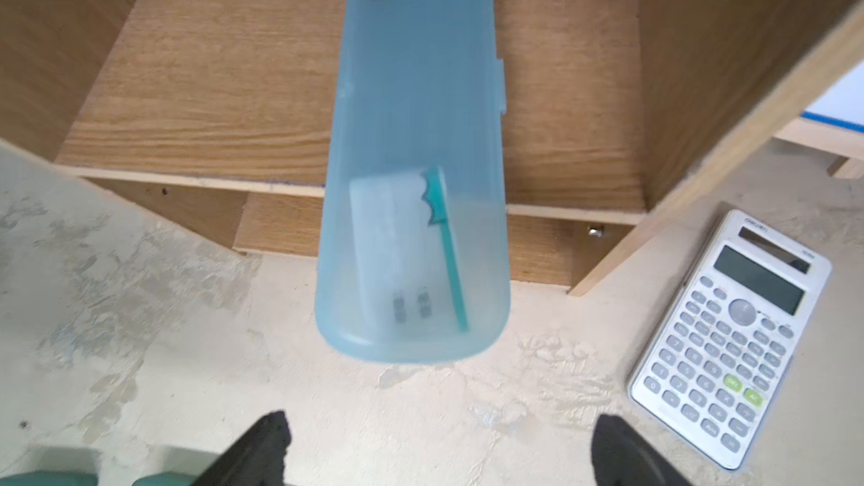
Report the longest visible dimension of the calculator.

Estimated 170 millimeters.

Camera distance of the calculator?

Around 277 millimeters.

